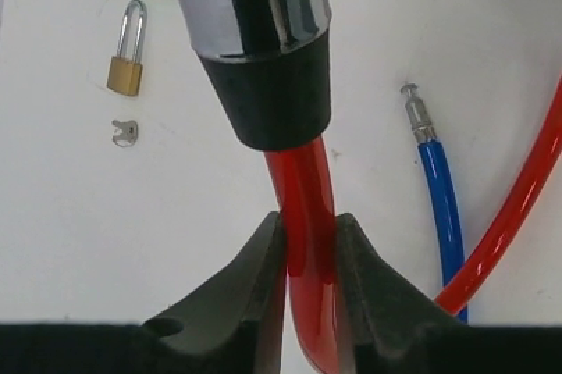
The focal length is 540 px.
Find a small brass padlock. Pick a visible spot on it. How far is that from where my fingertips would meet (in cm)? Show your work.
Where the fingertips would meet: pixel (310, 223), depth ≈ 14.9 cm
Small brass padlock: pixel (127, 70), depth ≈ 41.8 cm
Forward = object depth - fingertip depth = 41.8 - 14.9 = 26.9 cm
Right of the fingertips ≈ -14.9 cm
Down from the fingertips ≈ -8.5 cm
Distance = √(forward² + right² + down²) = √(26.9² + (-14.9)² + (-8.5)²) = 31.9 cm
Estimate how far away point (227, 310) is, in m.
0.081
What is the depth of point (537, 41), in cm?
25.4
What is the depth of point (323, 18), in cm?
9.2
